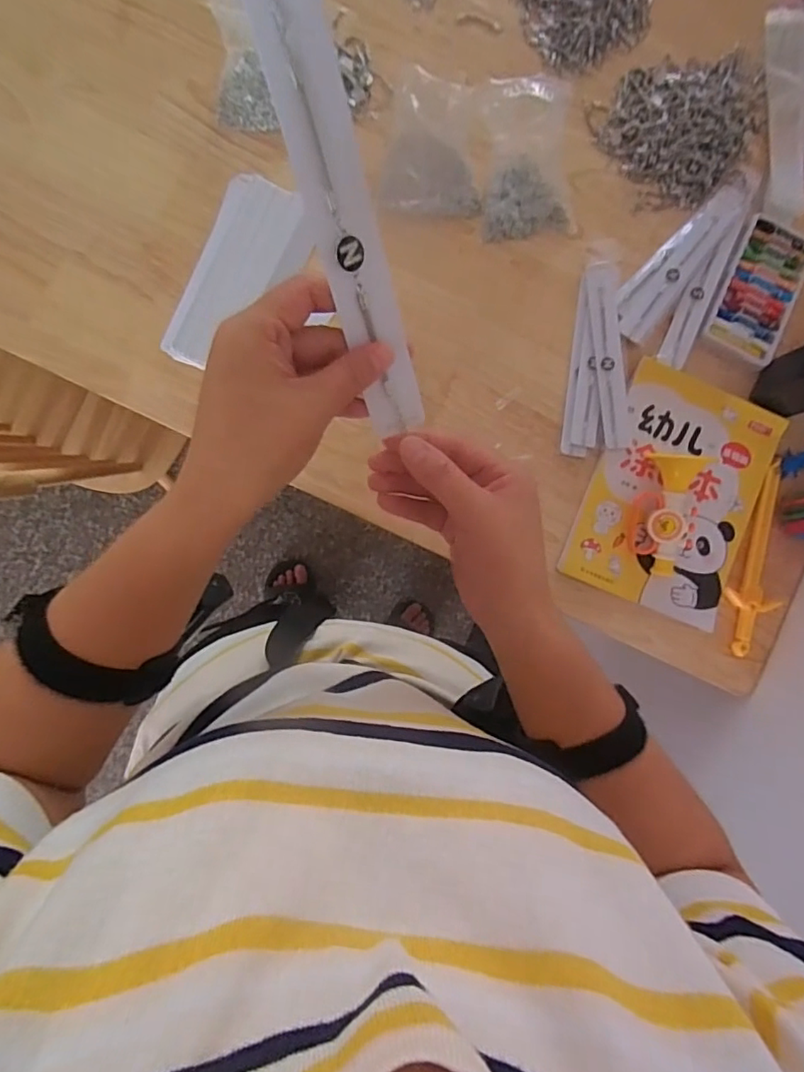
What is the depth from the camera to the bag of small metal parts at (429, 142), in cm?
59.3
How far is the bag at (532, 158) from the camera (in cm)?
60.0
